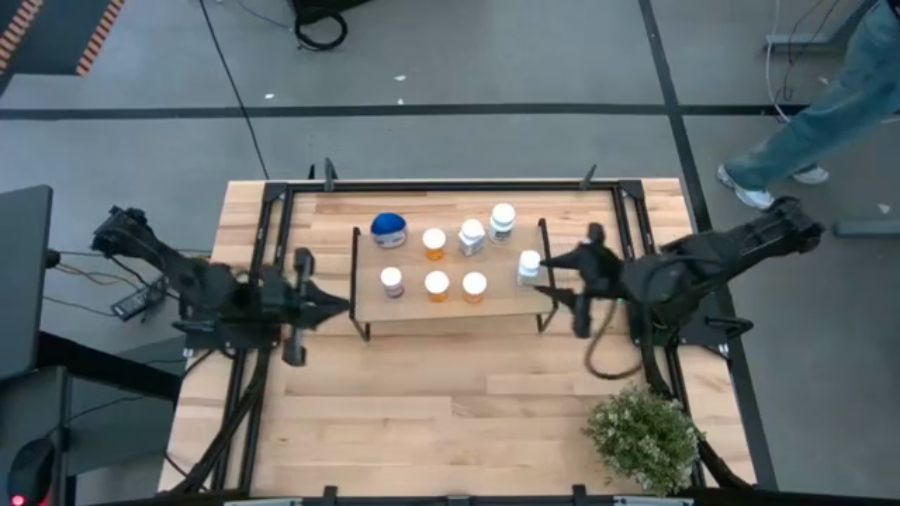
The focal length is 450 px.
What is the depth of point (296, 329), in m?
0.68
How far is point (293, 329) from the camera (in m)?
0.68
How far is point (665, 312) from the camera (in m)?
0.90
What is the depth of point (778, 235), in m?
0.65
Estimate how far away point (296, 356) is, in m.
0.64
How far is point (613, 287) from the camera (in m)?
0.66
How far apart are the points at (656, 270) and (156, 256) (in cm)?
74.8
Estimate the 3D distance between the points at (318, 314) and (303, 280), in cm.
6.8
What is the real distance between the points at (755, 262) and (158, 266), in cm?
100.2
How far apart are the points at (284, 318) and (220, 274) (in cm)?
10.8
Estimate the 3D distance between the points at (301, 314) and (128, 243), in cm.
32.0
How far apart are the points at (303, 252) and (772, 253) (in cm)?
77.9
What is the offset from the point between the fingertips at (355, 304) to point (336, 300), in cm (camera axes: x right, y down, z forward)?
-2.7, -0.7, -0.7
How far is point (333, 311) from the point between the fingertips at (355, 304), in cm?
3.4
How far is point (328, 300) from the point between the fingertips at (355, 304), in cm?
4.1
